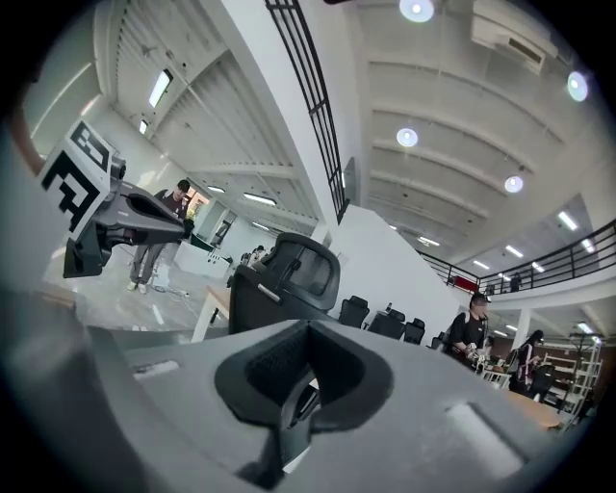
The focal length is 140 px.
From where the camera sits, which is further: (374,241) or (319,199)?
(374,241)

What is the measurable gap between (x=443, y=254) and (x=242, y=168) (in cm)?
1030.5

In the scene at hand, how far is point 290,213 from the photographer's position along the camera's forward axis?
413.9 centimetres

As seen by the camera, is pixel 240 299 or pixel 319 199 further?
pixel 319 199

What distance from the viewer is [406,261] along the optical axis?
3.282 meters

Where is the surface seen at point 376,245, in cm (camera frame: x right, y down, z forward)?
(177.0, -4.7, 363.6)

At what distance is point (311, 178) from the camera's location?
200.1 centimetres

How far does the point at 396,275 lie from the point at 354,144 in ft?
11.914

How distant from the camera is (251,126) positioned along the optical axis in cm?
163.5

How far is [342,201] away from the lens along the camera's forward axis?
4190 mm

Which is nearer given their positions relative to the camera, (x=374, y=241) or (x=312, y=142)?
(x=312, y=142)

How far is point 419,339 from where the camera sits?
2.117m

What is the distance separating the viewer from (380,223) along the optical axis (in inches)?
149.85

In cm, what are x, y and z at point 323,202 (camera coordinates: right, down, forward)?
(26.5, -84.0, 267.9)

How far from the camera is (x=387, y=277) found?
3.280 meters

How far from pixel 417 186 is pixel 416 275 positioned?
3875 mm

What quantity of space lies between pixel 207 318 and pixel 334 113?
351.6 cm
